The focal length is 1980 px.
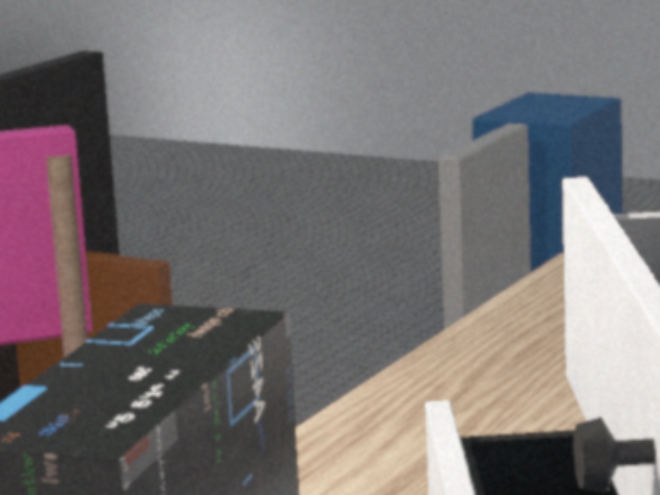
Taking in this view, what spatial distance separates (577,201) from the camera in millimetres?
892

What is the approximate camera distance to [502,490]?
963mm

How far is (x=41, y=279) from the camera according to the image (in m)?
2.261

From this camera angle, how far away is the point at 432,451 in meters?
0.925

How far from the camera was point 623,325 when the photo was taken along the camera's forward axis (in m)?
0.782
